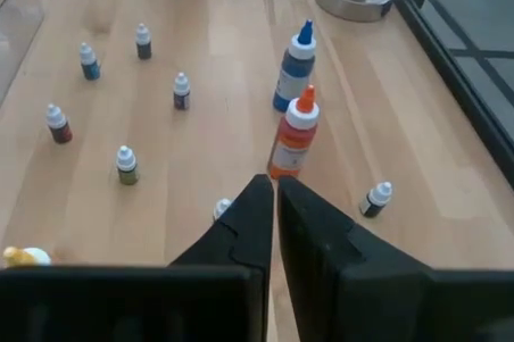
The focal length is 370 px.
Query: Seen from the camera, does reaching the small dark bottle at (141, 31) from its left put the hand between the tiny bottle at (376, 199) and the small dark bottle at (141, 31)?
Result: No.
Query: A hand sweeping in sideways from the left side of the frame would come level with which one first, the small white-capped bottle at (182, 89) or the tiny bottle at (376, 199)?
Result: The small white-capped bottle.
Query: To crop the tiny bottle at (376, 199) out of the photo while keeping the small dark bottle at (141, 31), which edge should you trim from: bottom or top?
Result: Bottom.
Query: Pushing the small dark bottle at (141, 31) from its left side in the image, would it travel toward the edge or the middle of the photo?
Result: The middle.
